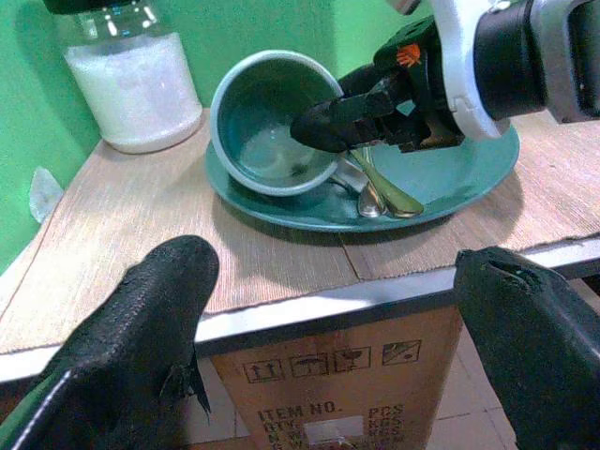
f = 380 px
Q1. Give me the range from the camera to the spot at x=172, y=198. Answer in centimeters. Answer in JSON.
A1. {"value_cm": 31.8}

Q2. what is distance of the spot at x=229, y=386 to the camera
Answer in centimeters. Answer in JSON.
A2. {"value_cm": 49.3}

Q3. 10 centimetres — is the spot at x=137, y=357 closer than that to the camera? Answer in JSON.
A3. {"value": true}

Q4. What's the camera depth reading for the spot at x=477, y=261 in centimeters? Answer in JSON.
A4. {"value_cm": 9.0}

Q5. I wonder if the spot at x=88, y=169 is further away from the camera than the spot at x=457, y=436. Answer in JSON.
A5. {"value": false}

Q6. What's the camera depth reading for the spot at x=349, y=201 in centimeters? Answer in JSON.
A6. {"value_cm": 27.7}

